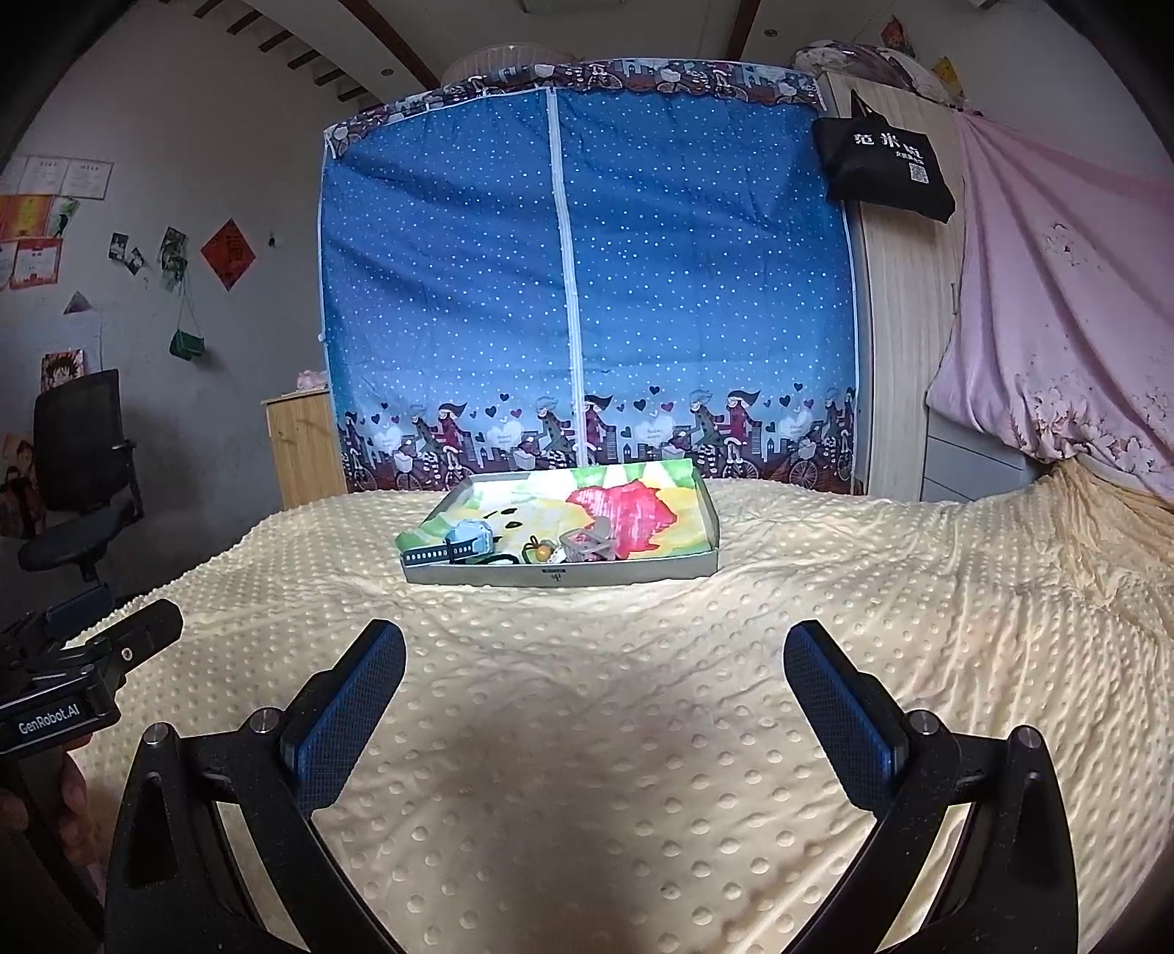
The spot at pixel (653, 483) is 0.7 inches above the bed.
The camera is 9.5 inches above the bed.
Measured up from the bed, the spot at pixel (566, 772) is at 0.0 inches.
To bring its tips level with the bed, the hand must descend 6.3 inches.
